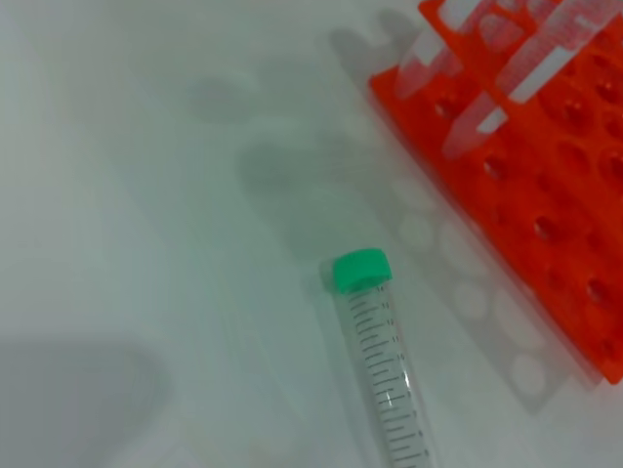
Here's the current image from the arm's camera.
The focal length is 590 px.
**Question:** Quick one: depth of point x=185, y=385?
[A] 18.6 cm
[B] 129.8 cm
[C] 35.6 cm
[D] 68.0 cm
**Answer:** [A]

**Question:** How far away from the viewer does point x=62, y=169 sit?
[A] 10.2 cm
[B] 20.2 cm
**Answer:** [B]

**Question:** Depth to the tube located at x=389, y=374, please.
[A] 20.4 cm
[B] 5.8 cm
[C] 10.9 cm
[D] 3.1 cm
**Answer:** [A]

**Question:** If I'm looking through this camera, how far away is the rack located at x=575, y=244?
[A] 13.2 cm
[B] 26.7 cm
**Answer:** [B]

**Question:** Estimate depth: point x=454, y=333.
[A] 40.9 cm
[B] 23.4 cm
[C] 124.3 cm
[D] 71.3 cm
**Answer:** [B]

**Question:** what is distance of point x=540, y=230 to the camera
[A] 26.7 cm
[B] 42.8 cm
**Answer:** [A]

